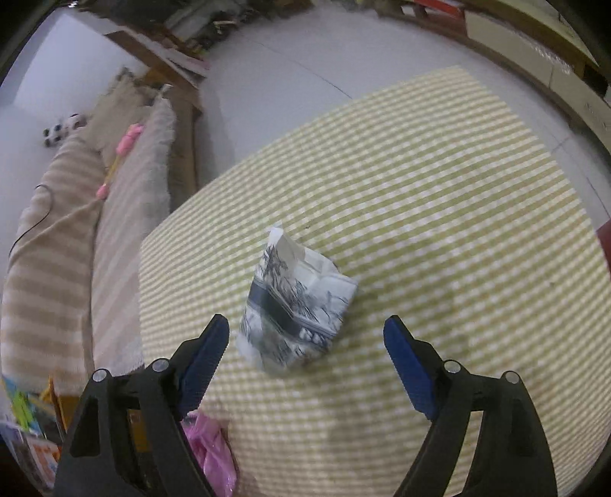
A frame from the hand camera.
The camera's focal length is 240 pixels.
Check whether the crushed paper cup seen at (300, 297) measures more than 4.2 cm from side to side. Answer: yes
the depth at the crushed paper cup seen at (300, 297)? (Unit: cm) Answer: 14.7 cm
